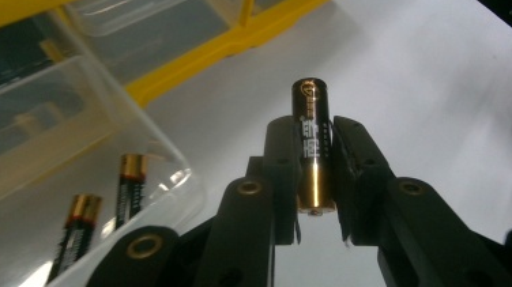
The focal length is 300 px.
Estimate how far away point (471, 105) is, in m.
0.319
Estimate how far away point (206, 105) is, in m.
0.234
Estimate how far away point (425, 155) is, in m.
0.273
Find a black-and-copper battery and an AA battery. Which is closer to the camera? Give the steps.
Black-and-copper battery: pixel (315, 201), depth ≈ 8.5 cm
AA battery: pixel (132, 161), depth ≈ 16.3 cm
Comparison: 8.5 < 16.3
Closer to the camera: black-and-copper battery
